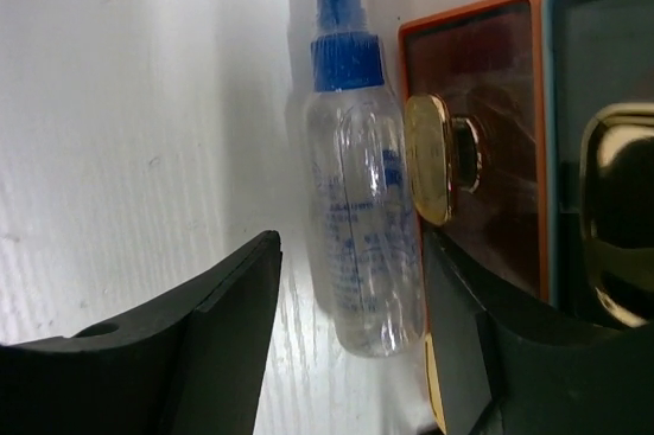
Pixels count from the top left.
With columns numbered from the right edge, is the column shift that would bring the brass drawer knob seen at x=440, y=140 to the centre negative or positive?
positive
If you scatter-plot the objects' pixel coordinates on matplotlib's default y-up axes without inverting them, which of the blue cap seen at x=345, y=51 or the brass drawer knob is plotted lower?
the blue cap
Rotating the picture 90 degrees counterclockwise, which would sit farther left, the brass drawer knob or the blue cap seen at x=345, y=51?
the blue cap
